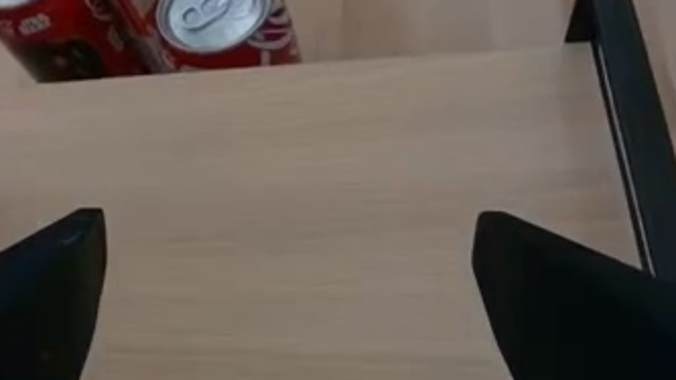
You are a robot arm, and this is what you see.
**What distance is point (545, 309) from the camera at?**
9.3 centimetres.

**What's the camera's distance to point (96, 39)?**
34.2 centimetres.

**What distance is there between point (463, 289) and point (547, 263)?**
11.3 centimetres.

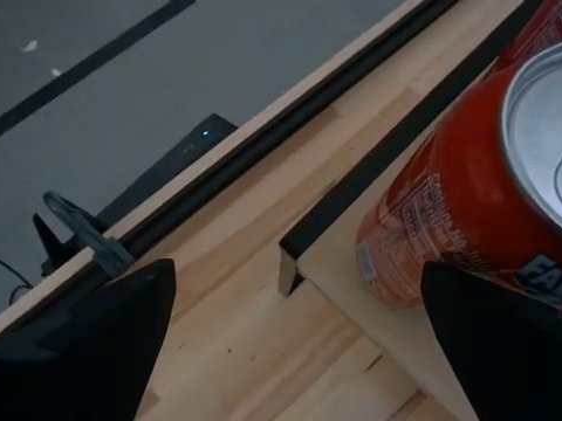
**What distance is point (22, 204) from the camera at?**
125.8 centimetres.

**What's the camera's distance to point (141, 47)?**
147.2 centimetres.

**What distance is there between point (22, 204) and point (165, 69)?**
70.4 centimetres.

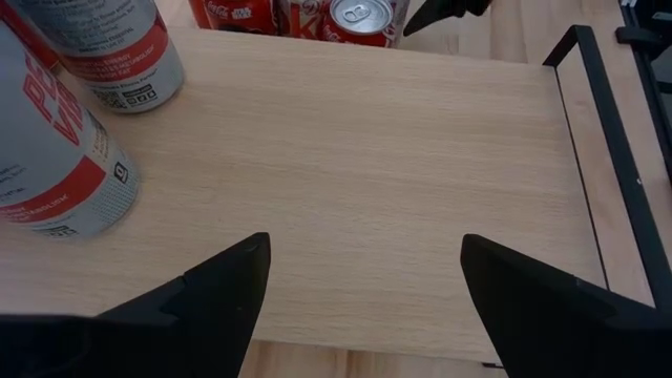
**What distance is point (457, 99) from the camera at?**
22.5 centimetres.

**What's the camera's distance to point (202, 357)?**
6.4 centimetres.

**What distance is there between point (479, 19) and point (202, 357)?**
54.3 centimetres.

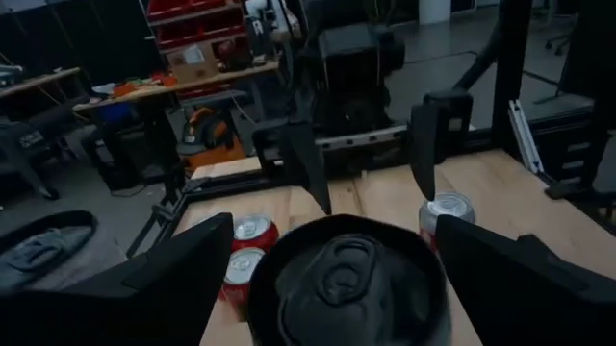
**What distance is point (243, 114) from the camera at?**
346.7 centimetres.

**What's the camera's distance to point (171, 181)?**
223.3 centimetres.

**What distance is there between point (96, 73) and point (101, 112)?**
129.3 centimetres.

